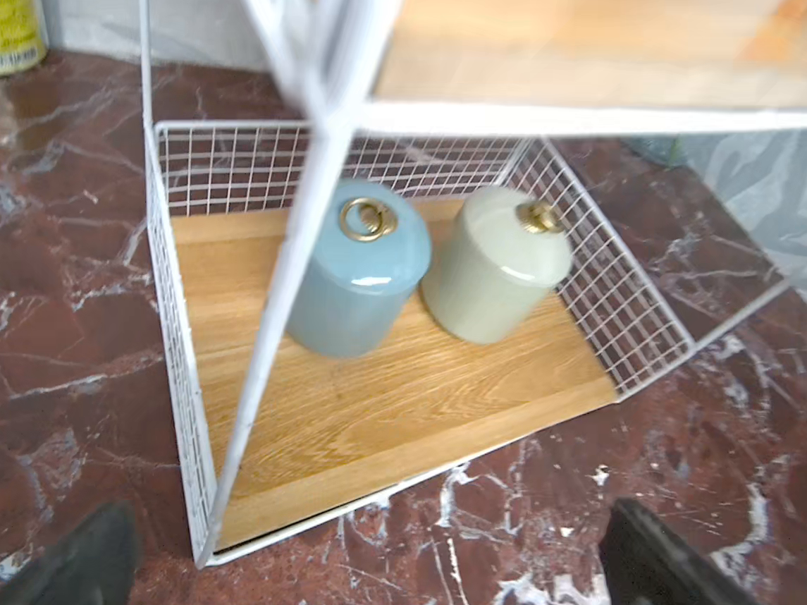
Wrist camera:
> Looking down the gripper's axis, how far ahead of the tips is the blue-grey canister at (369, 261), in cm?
15.0cm.
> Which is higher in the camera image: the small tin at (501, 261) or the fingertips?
The small tin at (501, 261).
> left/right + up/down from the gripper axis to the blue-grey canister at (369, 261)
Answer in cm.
Right 0.1cm; down 2.3cm.
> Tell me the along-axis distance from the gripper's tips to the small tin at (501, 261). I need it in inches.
7.2in.
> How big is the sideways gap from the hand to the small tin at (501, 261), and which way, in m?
Right 0.078m.
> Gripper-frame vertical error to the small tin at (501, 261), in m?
Down 0.040m.
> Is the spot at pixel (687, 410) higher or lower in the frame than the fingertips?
Higher.
